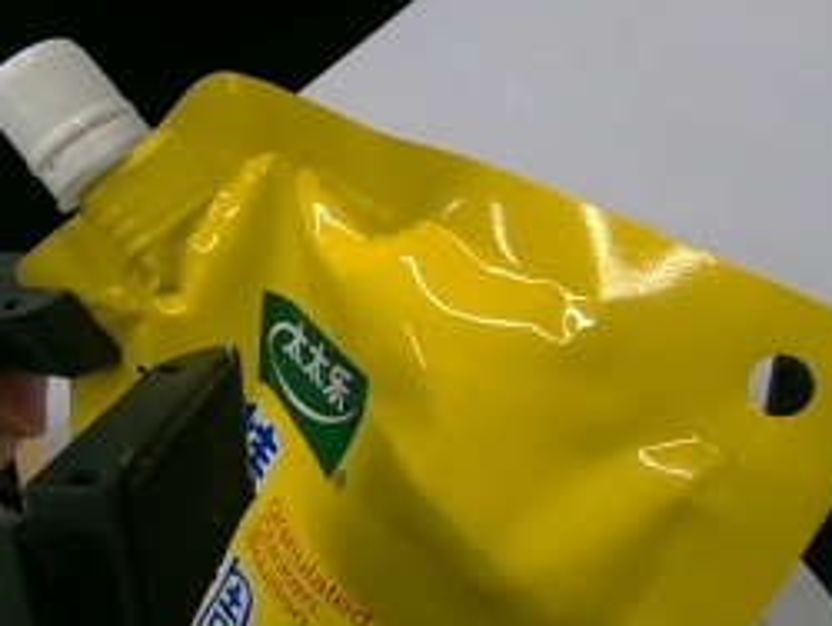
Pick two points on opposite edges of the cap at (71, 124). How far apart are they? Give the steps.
Actual size ≈ 2.4 cm
Edges: (18, 56), (106, 169)
Size in the image = √((106 − 18)² + (169 − 56)²) = 143 px
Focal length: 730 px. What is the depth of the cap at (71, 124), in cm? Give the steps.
Distance = focal length × actual size / size in the image = 730 × 2.4 / 143 = 12.3 cm
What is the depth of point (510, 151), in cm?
33.7
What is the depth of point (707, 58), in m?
0.316
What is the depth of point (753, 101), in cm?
28.9
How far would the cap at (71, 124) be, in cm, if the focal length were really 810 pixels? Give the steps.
Distance = focal length × actual size / size in the image = 810 × 2.4 / 143 = 13.6 cm
